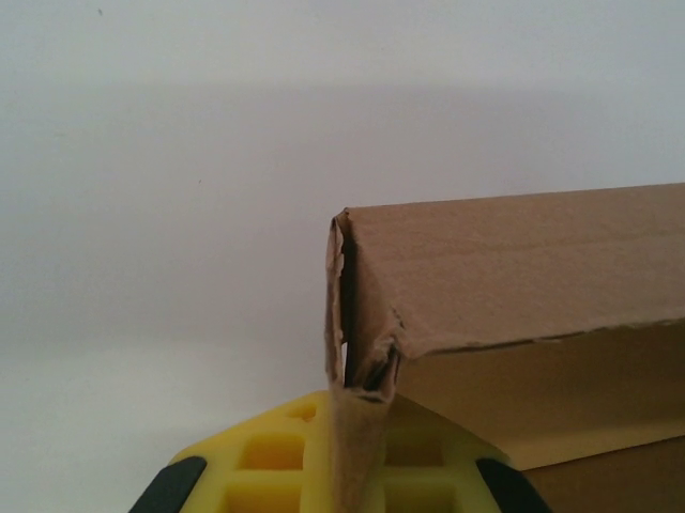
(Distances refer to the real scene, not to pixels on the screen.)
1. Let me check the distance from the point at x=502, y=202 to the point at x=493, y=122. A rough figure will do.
Around 0.15 meters
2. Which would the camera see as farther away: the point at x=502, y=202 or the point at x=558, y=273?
The point at x=502, y=202
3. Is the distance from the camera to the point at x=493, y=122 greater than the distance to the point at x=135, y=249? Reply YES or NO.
YES
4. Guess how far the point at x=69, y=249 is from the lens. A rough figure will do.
Around 0.17 meters
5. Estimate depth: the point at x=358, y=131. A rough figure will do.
Around 0.21 meters
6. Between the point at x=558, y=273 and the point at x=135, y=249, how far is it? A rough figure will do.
Around 0.16 meters
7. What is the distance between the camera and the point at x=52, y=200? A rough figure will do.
Around 0.17 meters
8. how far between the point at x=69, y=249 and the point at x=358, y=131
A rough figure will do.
Around 0.14 meters
